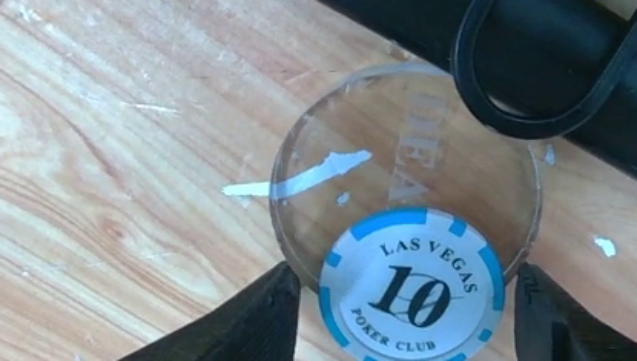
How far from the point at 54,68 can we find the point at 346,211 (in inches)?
2.62

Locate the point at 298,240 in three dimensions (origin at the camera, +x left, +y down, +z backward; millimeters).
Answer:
(4, 13, -150)

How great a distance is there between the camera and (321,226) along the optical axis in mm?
147

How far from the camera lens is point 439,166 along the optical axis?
0.140m

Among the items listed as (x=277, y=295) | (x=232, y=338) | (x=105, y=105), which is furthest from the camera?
(x=105, y=105)

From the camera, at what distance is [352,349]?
0.456 ft

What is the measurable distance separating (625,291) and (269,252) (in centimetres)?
8.4

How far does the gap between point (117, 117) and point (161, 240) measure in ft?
0.095

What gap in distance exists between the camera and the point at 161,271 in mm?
160

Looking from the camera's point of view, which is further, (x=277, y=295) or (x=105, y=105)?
(x=105, y=105)

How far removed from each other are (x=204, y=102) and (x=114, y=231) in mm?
38

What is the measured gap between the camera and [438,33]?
11.3 centimetres

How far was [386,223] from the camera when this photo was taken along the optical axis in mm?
132

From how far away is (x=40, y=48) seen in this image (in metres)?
0.146

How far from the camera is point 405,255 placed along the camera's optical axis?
0.132m

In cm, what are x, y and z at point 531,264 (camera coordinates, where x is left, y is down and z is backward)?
(-4.6, 1.8, -13.5)

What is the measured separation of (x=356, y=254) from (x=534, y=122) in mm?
46

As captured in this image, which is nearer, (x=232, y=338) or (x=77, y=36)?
(x=232, y=338)

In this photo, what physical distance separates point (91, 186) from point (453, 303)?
3.28 inches

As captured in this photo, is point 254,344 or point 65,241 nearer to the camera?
point 254,344

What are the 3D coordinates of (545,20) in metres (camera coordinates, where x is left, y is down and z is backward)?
(-0.038, -0.027, -0.106)

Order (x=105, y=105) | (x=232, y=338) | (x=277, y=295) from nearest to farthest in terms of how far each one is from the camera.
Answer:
1. (x=232, y=338)
2. (x=277, y=295)
3. (x=105, y=105)

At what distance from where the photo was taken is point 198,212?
0.154 meters
